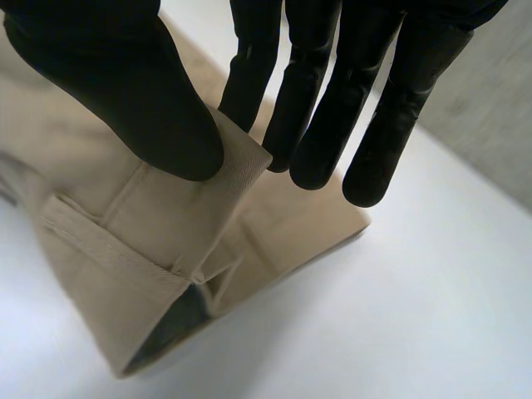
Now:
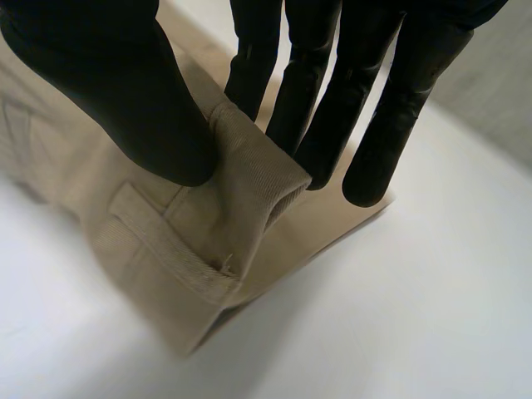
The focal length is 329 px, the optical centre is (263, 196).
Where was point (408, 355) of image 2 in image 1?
[377, 386]
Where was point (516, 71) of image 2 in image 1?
[502, 103]
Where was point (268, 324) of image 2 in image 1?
[232, 348]
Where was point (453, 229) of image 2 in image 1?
[433, 256]
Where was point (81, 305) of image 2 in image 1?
[31, 319]
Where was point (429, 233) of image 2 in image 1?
[408, 259]
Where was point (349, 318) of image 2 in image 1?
[318, 345]
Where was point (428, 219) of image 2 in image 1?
[408, 245]
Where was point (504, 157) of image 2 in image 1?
[490, 186]
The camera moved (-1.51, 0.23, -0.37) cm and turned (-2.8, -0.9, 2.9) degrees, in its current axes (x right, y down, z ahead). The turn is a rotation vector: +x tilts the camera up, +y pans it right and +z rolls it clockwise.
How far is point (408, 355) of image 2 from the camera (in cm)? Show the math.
Match in image 1: (377, 386)
Lens distortion: small
Without the rotation = (377, 386) rotated by (2.8, 0.9, -2.9) degrees = (389, 360)
Disparity in x = 389 - 408 = -19 px
Pixels from centre = 389 - 263 = 126 px
Depth = (focal length · move right - pixels from centre · move ahead) / disparity = (329 · (-1.51) - 126 · (-0.37)) / (-19) = (-496.79 - (-46.62)) / (-19) = -450.17 / (-19) = 23.7 cm
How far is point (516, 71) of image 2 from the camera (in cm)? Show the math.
Match in image 1: (502, 103)
Lens distortion: small
Without the rotation = (502, 103) rotated by (2.8, 0.9, -2.9) degrees = (508, 72)
Disparity in x = 508 - 516 = -8 px, too small to triangulate
Depth ≈ 56.1 cm
